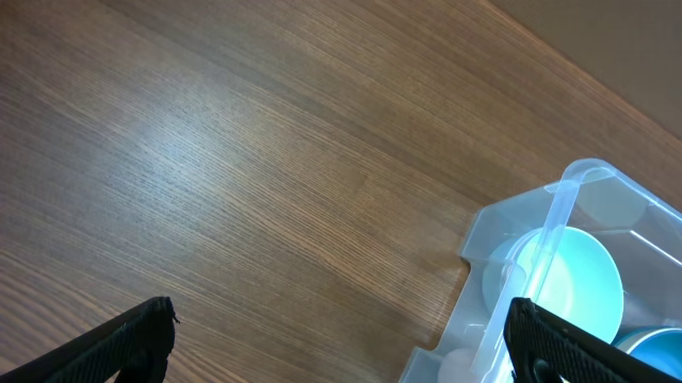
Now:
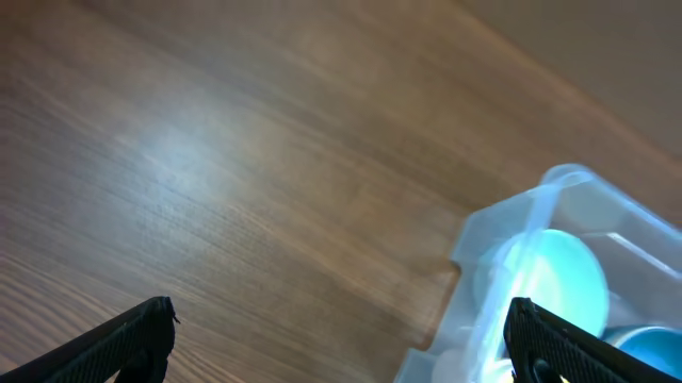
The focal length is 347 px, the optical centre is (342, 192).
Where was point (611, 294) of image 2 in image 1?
[626, 293]
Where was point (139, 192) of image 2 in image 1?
[134, 183]
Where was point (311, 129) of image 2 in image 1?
[315, 118]
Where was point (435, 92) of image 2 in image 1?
[445, 78]
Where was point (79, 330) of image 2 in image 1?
[76, 329]
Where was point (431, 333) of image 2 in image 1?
[437, 332]
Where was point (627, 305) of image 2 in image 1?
[644, 306]
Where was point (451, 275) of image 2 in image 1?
[459, 271]
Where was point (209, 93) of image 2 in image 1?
[207, 79]
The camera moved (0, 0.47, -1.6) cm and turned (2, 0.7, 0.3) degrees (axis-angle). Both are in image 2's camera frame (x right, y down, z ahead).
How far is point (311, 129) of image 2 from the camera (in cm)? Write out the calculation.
Same point in image 1: (315, 118)
Lens distortion: small
Corrected for the turn = (315, 118) rotated by (-2, -0.7, -0.3) degrees = (311, 131)
Disparity in y = 131 − 129 = 2 px, too small to triangulate
Depth by eye ≈ 37.3 cm
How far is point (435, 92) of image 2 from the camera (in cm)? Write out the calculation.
Same point in image 1: (445, 78)
Lens distortion: small
Corrected for the turn = (445, 78) rotated by (-2, -0.7, -0.3) degrees = (439, 91)
Disparity in x = 439 − 435 = 4 px, too small to triangulate
Depth by eye ≈ 41.6 cm
